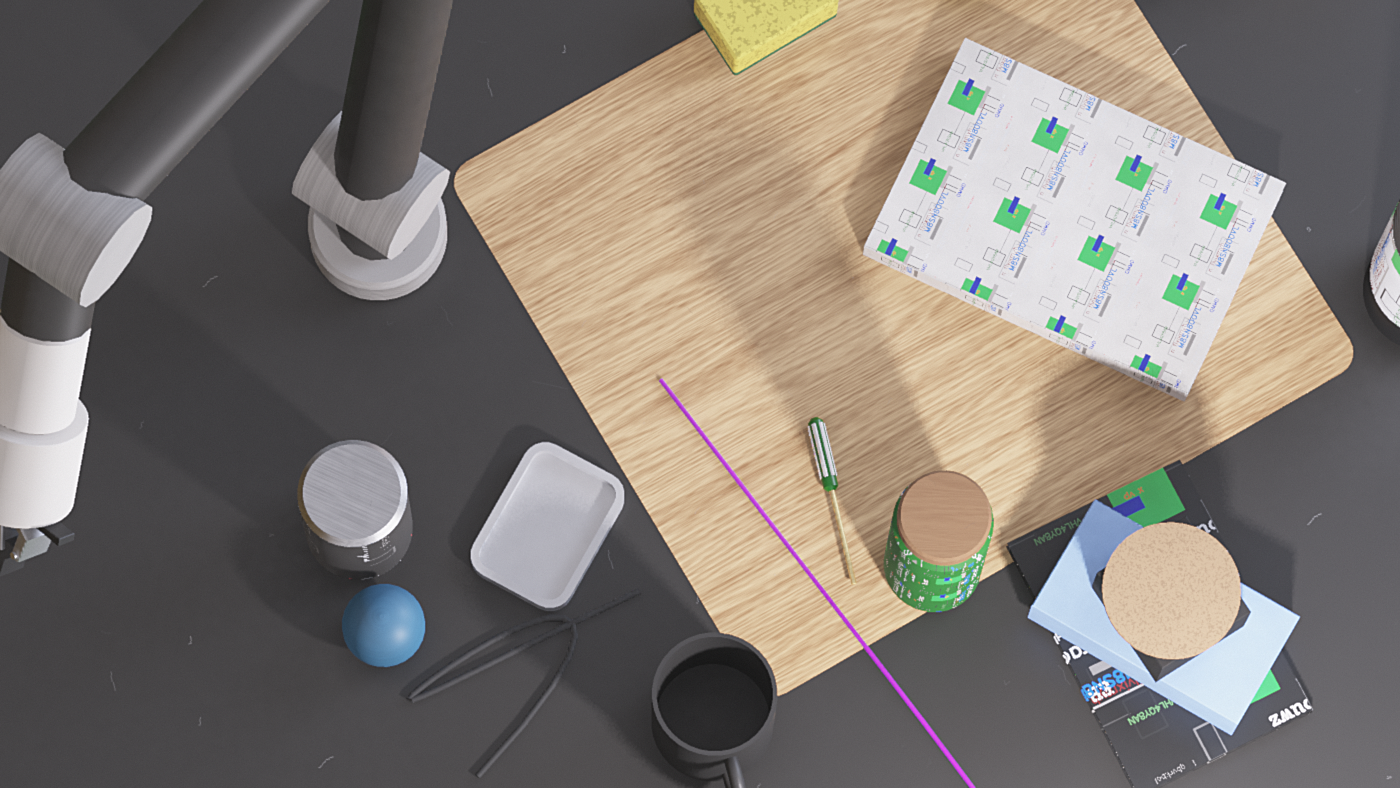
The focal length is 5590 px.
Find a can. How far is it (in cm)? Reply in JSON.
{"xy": [355, 509], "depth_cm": 375.8}
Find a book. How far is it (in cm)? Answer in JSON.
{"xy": [1074, 219], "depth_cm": 390.7}
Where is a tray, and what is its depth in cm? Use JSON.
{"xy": [547, 526], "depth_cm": 386.7}
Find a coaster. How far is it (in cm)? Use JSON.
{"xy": [1171, 590], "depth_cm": 375.8}
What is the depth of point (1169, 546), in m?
3.766
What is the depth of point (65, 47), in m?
3.951
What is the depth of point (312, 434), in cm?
388.4
